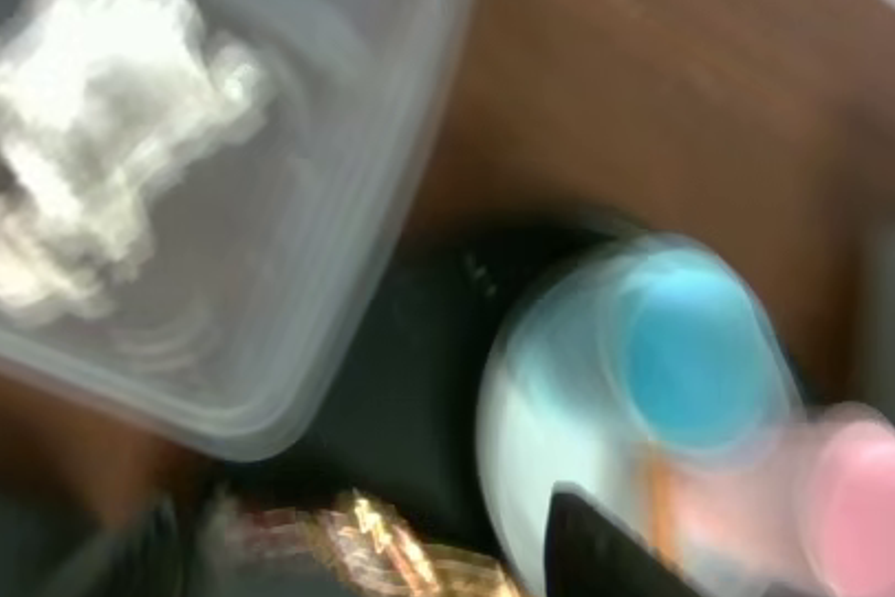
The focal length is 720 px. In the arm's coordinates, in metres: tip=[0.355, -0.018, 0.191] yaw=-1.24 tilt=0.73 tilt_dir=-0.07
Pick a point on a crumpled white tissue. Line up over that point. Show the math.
Crumpled white tissue: at (91, 120)
Going straight down, the gripper lands at: (193, 457)
Offset right in the image ≈ -0.048 m
Offset up in the image ≈ 0.130 m
Image right, in the arm's axes = (cos(yaw), sin(yaw)) = (cos(-1.24), sin(-1.24)) = (0.325, -0.946)
Image up, in the arm's axes = (-sin(yaw), cos(yaw)) = (0.946, 0.325)
Move = offset right * image right + offset up * image up = -0.048 * (0.325, -0.946) + 0.130 * (0.946, 0.325) = (0.107, 0.088) m
Goal = tip + move = (0.355, -0.018) + (0.107, 0.088) = (0.462, 0.070) m
Distance to move = sqrt(0.107^2 + 0.088^2) = 0.139 m
Already lined up (within 0.02 m)? 0.139 >= 0.02, so no
